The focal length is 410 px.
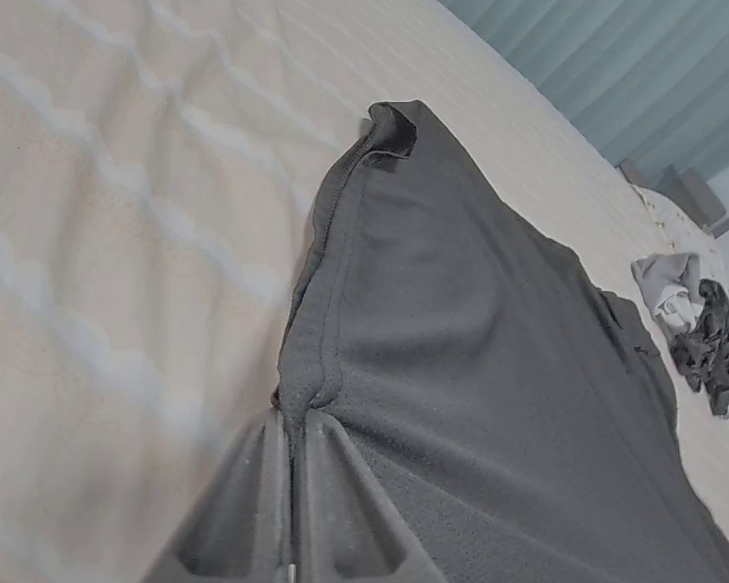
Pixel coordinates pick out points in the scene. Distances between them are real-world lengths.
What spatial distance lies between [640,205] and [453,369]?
4.734 feet

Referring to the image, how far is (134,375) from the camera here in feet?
0.474

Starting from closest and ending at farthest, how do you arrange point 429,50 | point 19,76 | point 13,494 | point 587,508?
point 13,494 → point 19,76 → point 587,508 → point 429,50

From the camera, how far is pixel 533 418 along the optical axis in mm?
278

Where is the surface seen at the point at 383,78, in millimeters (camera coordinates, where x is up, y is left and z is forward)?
(244, -29, 436)

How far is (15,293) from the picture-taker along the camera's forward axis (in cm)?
12.1

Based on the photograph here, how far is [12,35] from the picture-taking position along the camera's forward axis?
0.152 m

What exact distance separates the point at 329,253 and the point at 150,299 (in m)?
0.097

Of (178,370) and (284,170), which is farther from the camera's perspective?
(284,170)

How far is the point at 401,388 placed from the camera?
21.2cm

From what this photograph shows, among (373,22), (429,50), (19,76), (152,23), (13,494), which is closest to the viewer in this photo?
(13,494)

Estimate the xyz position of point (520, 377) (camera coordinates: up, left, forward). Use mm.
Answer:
(-63, -112, 293)

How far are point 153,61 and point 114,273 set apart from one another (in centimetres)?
16.3

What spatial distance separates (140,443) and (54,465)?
3.2 centimetres

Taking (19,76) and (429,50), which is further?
(429,50)

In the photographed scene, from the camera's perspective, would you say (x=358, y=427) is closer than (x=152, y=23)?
Yes

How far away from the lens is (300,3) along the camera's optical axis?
415 mm

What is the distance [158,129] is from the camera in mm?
200

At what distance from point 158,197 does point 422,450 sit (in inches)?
7.15

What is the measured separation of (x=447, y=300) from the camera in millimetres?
273

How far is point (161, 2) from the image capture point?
251 mm

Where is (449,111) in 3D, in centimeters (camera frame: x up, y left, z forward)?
(23.8, -12.1, 51.8)

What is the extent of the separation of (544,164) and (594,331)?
38.5 centimetres
